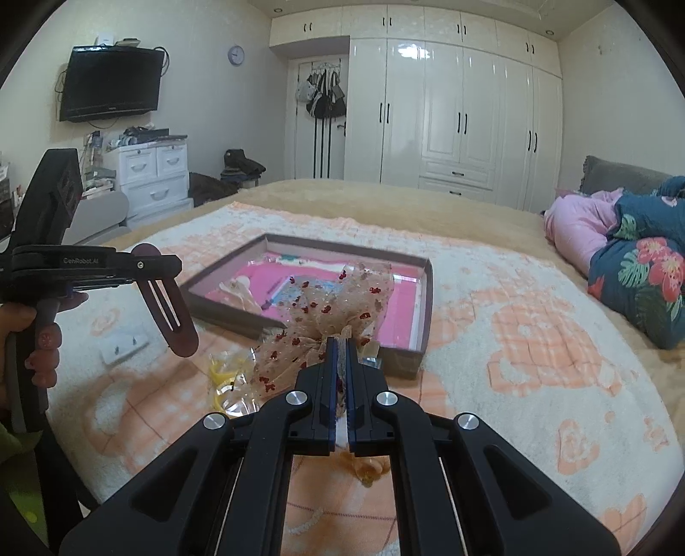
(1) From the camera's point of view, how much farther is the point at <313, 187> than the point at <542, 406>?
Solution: 116.5 cm.
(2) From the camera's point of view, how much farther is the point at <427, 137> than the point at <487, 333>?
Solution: 194.1 cm.
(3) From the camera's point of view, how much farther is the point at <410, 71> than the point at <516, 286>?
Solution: 153.9 cm.
